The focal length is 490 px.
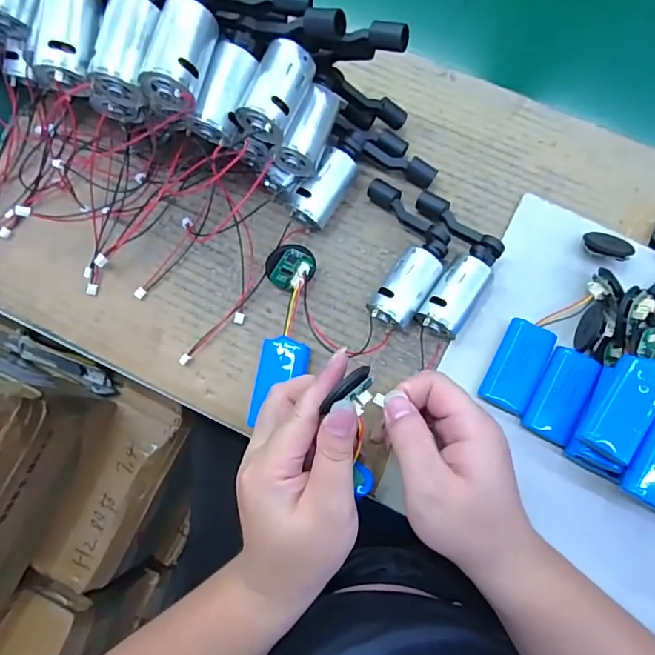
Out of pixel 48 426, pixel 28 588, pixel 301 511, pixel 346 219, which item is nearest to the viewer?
pixel 301 511

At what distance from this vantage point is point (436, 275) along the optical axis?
0.367 m

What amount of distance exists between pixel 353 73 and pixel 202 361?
11.21 inches

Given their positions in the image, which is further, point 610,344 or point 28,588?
point 28,588

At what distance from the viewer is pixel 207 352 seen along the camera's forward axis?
0.396 metres

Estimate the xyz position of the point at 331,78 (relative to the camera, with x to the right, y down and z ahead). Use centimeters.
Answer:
(0.4, -18.8, 37.6)

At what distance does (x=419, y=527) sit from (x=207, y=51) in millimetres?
322

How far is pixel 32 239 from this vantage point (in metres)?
0.431

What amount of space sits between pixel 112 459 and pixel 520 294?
0.547 metres

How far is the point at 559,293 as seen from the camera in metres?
0.378

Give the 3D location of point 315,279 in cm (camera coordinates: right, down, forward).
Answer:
(-0.9, -3.9, 40.1)

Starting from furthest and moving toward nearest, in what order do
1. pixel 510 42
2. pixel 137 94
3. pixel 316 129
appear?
pixel 510 42 > pixel 316 129 > pixel 137 94

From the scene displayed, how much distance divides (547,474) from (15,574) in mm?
616

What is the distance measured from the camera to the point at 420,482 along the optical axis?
0.850ft

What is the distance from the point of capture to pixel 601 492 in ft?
1.139

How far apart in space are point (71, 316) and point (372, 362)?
0.809 feet

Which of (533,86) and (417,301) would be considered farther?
(533,86)

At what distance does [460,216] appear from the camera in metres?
0.405

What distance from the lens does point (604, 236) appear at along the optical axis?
0.366 meters

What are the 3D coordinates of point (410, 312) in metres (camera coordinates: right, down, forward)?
(0.063, -0.011, 0.363)

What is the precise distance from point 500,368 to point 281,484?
187mm

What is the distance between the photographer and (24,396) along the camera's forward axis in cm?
48.4

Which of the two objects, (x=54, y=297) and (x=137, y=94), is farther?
(x=54, y=297)
